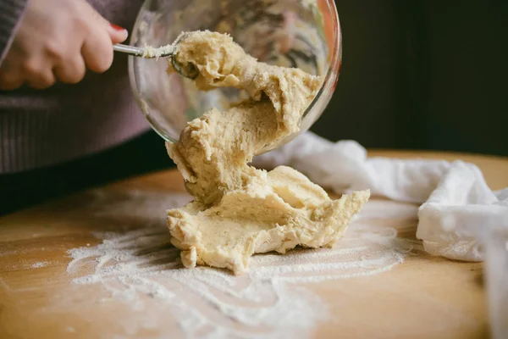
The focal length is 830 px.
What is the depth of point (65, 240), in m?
0.911
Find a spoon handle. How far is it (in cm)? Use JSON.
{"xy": [129, 50], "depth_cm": 87.0}
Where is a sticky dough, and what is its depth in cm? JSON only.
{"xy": [227, 170], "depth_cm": 87.6}
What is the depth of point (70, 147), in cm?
110.9
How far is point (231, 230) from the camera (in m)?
0.857
